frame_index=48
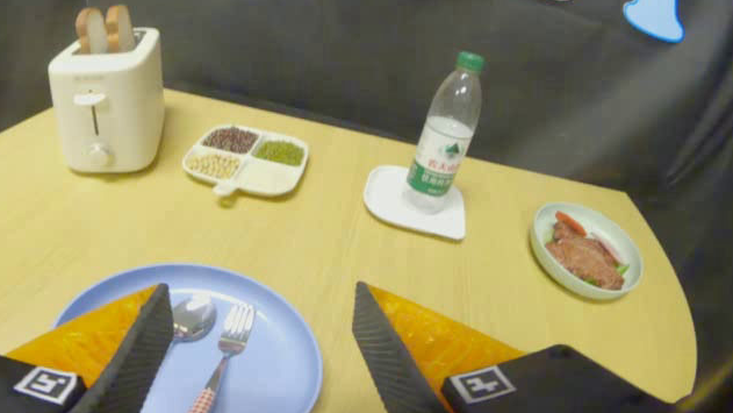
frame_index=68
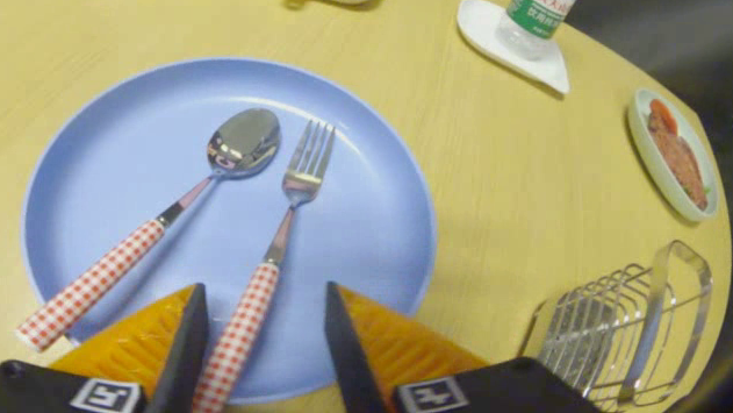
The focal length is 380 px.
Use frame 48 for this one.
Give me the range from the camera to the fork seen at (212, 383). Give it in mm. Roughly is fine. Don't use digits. two hundred forty-five millimetres
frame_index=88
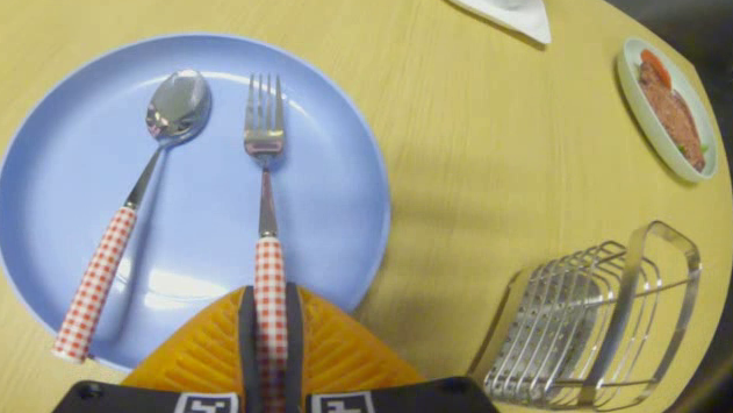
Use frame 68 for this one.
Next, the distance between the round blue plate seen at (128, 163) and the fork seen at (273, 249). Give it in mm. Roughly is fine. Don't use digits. one hundred millimetres
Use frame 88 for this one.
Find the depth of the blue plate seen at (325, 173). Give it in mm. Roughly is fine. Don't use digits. two hundred seven millimetres
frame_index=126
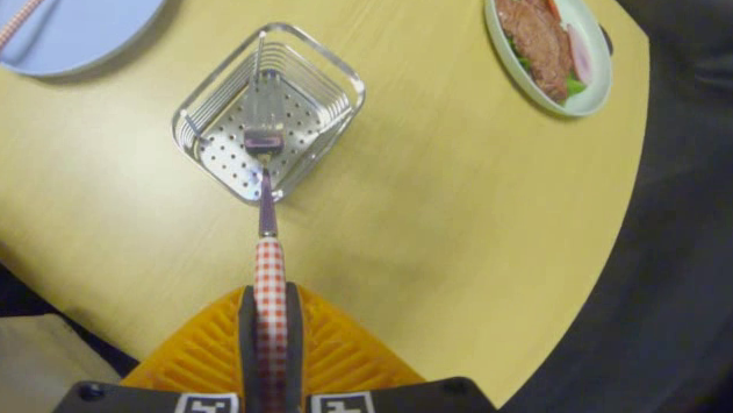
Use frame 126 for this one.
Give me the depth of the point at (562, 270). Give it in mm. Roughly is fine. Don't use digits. four hundred nine millimetres
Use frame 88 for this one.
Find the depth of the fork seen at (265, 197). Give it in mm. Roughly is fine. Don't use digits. one hundred seventy-eight millimetres
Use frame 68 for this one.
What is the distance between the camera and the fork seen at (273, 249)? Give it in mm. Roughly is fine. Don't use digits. one hundred seventy-seven millimetres
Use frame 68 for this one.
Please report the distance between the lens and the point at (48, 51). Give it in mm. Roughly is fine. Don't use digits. two hundred two millimetres
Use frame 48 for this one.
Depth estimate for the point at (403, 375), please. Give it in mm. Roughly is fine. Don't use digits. ninety-seven millimetres
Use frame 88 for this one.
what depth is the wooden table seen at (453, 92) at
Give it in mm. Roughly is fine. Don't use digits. two hundred sixty-six millimetres
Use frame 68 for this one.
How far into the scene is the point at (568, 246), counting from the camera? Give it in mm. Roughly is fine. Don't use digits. two hundred sixty-one millimetres
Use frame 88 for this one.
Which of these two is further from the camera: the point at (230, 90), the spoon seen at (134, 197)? the point at (230, 90)
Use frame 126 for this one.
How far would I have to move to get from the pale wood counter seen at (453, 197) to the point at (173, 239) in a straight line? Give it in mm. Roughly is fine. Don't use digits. two hundred forty-nine millimetres
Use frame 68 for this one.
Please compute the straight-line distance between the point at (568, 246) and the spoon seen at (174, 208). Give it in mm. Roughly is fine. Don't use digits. two hundred sixty-seven millimetres
